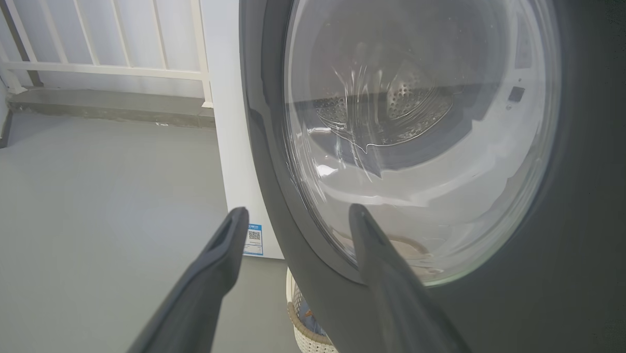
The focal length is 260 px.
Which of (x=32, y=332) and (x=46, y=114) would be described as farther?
(x=46, y=114)

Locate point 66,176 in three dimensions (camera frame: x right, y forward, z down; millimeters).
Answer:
(-816, 791, 1)

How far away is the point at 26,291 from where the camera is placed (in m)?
0.494

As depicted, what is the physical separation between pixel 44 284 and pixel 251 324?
464 millimetres

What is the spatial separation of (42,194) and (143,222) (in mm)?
369

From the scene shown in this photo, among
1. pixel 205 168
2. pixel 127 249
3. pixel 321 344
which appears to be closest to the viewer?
pixel 321 344

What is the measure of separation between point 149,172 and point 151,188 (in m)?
0.084

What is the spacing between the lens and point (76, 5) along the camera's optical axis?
840 mm

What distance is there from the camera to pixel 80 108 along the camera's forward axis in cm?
102.5

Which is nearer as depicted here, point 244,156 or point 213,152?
point 244,156

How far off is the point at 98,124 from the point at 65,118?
198 mm

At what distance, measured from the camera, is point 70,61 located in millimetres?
964

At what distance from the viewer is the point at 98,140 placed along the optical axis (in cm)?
96.3

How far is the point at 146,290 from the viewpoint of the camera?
1.782 feet

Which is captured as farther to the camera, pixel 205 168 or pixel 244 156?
pixel 205 168

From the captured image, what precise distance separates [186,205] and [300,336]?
52.6 centimetres

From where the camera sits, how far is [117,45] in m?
0.932

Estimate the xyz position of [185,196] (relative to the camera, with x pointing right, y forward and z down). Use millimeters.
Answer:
(-396, 781, 62)

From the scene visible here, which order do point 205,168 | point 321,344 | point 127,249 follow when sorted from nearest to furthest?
point 321,344 → point 127,249 → point 205,168

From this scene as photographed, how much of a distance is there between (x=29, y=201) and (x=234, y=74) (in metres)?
0.817

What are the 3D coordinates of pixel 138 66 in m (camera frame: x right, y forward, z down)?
(-0.710, 0.985, -0.446)

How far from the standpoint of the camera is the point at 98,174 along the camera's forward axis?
0.814m

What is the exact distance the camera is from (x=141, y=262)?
0.594 meters
